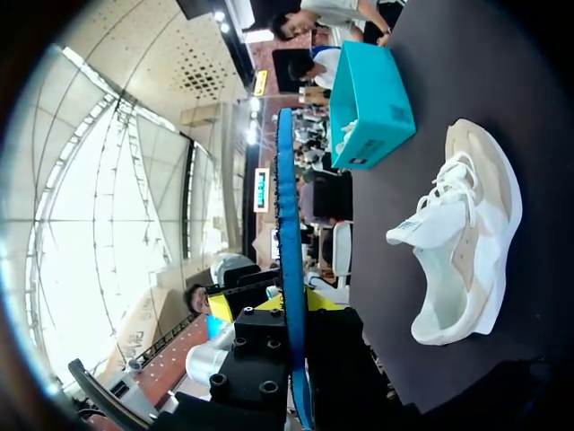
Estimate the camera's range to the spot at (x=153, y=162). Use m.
I'd estimate 4.08 m.
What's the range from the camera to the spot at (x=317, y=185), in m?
Maybe 1.80 m.
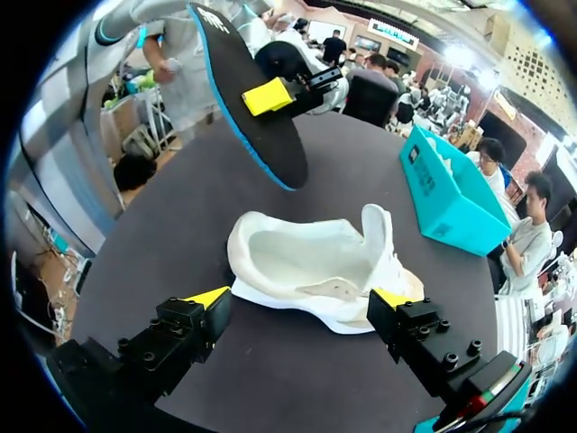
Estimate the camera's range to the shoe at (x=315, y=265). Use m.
I'd estimate 0.23 m.
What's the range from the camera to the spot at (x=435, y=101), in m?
Maybe 3.11 m.
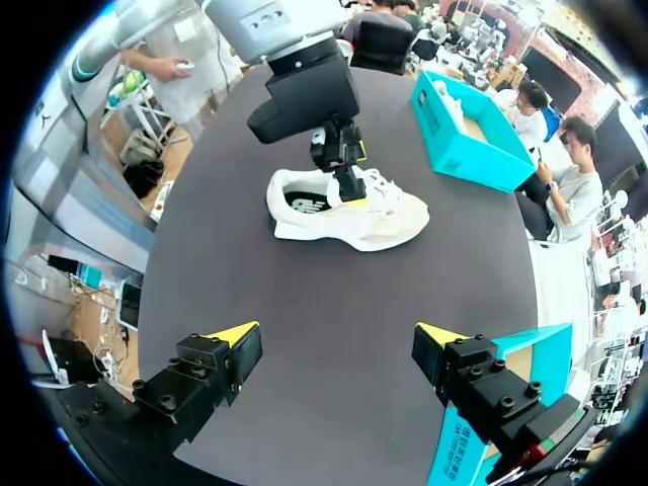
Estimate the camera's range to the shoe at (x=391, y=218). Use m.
I'd estimate 0.33 m.
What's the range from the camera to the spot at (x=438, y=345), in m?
Maybe 0.08 m.
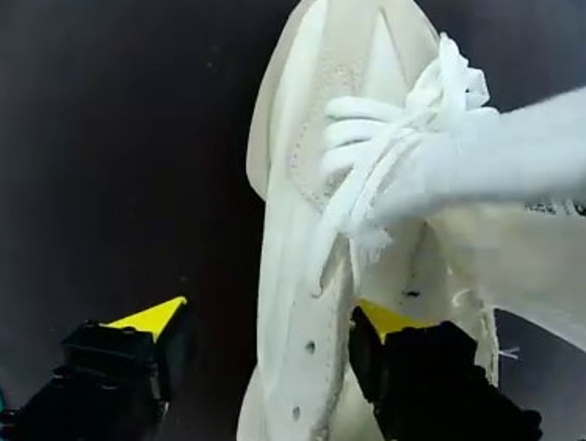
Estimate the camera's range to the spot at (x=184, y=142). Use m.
I'd estimate 0.17 m.
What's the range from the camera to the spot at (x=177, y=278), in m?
Maybe 0.17 m.
